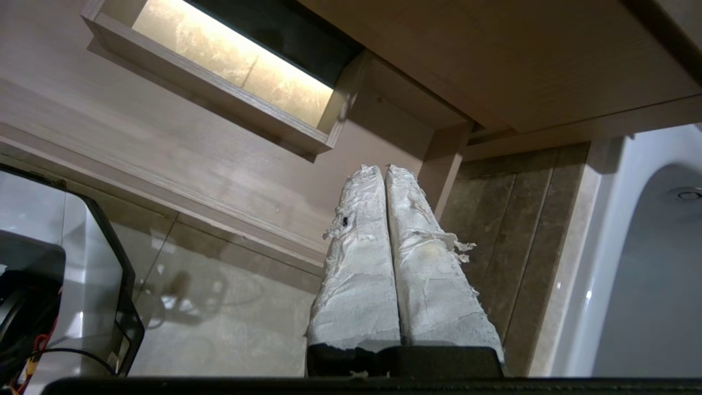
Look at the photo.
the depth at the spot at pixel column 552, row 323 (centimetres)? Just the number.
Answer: 55.9
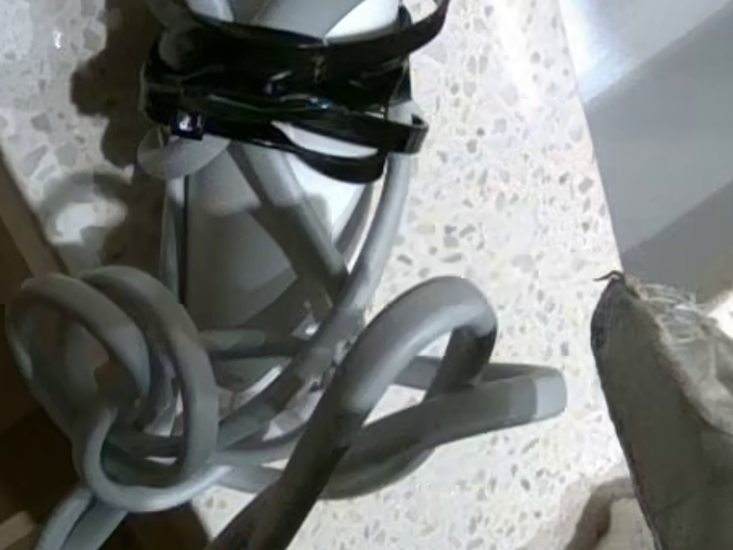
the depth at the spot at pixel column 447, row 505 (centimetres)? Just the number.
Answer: 26.6
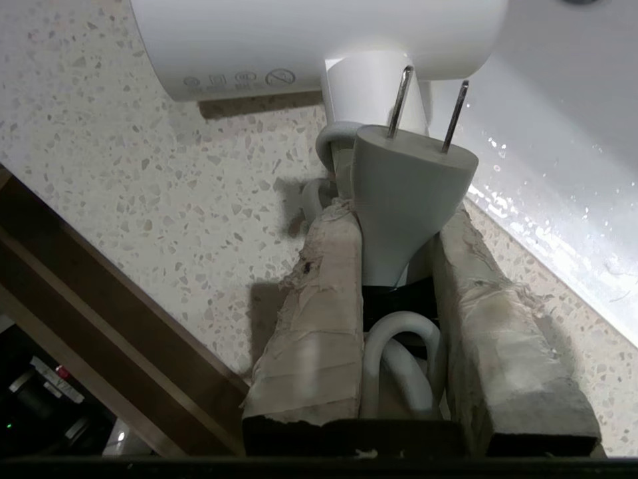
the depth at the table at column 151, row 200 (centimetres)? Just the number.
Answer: 19.8
